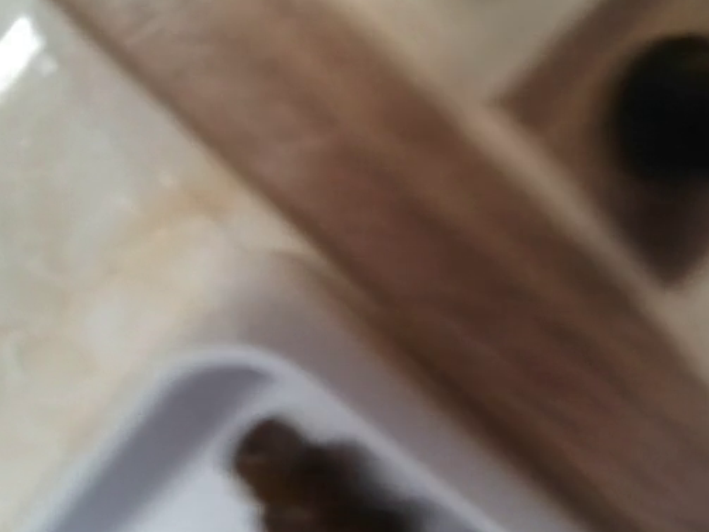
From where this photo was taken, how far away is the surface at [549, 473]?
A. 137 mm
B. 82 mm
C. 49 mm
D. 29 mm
B
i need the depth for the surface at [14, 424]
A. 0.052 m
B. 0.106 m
B
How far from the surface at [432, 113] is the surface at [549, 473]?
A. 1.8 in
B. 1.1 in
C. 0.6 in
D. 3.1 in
A
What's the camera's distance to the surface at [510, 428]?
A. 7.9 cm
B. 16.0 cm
A
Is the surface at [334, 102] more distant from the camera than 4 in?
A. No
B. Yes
A
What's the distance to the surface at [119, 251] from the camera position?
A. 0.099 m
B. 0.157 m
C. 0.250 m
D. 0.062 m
A
